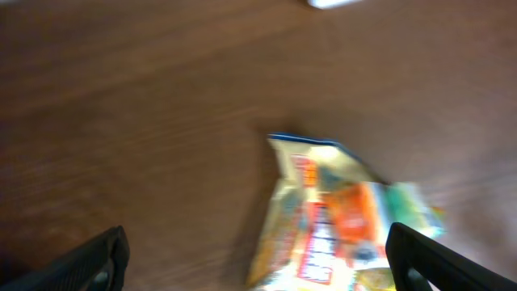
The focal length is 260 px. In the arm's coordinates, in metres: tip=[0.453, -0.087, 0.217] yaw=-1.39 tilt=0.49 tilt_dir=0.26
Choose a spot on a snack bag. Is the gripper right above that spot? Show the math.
Snack bag: pixel (299, 263)
Going straight down, the gripper lands at: (267, 178)
Gap right in the image ≈ 0.035 m
Gap up in the image ≈ -0.084 m
Image right, in the arm's axes = (cos(yaw), sin(yaw)) = (cos(-1.39), sin(-1.39)) = (0.180, -0.984)
Image up, in the arm's axes = (-sin(yaw), cos(yaw)) = (0.984, 0.180)
Move = gap right × image right + gap up × image up = 0.035 × (0.180, -0.984) + (-0.084) × (0.984, 0.180) = (-0.076, -0.050) m
New position = tip + move = (0.453, -0.087) + (-0.076, -0.050) = (0.377, -0.137) m
Distance to move = √((-0.076)² + (-0.050)²) = 0.091 m
Lined up (within 0.02 m)? 0.091 ≥ 0.02, so no
